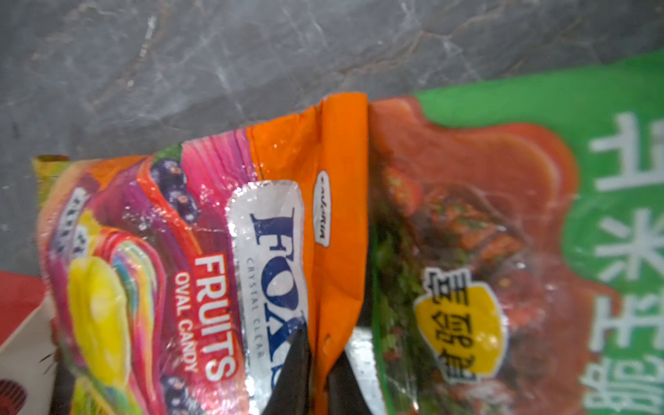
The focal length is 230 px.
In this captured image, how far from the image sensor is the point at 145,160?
0.09 m

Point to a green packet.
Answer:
(610, 125)

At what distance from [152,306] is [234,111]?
0.08 metres

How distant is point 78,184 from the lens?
0.09 meters

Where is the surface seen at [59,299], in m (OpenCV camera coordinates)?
(-0.105, 0.035, 0.094)

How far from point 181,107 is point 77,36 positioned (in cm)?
7.0

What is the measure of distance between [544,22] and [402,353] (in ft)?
0.36

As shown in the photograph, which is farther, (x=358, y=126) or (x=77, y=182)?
(x=77, y=182)

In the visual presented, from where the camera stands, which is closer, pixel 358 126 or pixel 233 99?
pixel 358 126

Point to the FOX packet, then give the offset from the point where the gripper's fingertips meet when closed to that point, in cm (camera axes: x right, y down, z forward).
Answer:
(215, 251), offset (-3.6, -3.5, -1.0)

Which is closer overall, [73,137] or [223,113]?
[223,113]

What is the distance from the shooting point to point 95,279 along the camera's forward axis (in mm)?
89

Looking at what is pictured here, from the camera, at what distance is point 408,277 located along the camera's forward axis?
7.2cm

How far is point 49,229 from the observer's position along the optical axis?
9.3cm

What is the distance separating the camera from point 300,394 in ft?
0.21

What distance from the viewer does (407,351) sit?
0.08m

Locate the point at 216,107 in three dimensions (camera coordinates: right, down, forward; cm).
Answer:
(-4.6, -4.2, 10.5)

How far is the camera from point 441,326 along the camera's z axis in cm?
6.5

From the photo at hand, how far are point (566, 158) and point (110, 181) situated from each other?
0.14 meters
